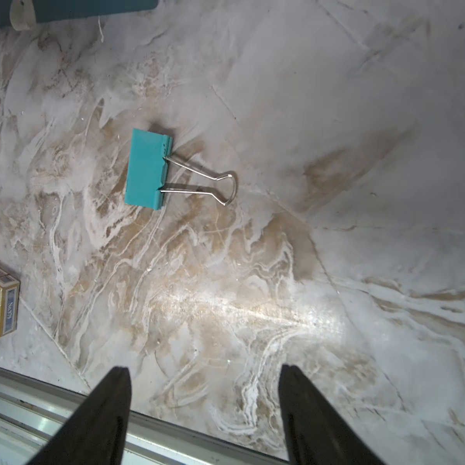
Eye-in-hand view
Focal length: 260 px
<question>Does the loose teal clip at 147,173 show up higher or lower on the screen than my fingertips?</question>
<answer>Higher.</answer>
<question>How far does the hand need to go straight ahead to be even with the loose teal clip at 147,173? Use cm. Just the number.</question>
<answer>12.2</answer>
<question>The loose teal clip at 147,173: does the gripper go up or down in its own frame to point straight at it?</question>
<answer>up</answer>
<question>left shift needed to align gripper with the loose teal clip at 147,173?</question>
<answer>Yes.</answer>
